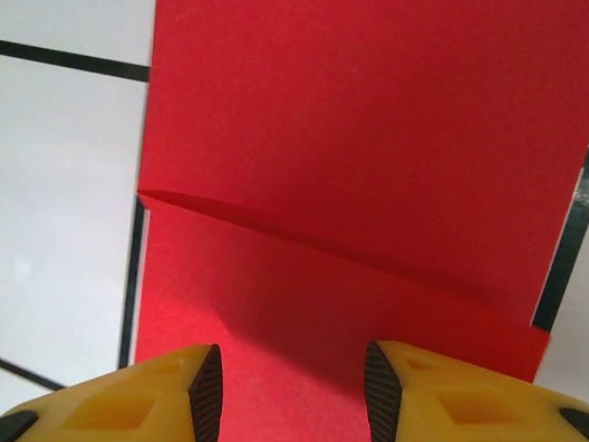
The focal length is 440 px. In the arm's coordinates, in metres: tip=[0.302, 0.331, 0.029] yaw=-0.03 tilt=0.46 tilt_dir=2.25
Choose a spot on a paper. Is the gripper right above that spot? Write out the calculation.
Paper: at (374, 97)
Spot straight below the gripper: (313, 334)
Gap right in the picture ≈ 0.014 m
Gap up in the picture ≈ 0.055 m
Picture right, in the arm's axes = (cos(yaw), sin(yaw)) = (cos(-0.03), sin(-0.03)) = (1.000, -0.030)
Picture up, in the arm's axes = (-sin(yaw), cos(yaw)) = (0.030, 1.000)
Move = gap right · picture right + gap up · picture up = 0.014 · (1.000, -0.030) + 0.055 · (0.030, 1.000) = (0.016, 0.055) m
Target = tip + move = (0.302, 0.331) + (0.016, 0.055) = (0.318, 0.386) m
Distance to move = √(0.016² + 0.055²) = 0.057 m
Lined up (within 0.02 m)? 0.057 ≥ 0.02, so no
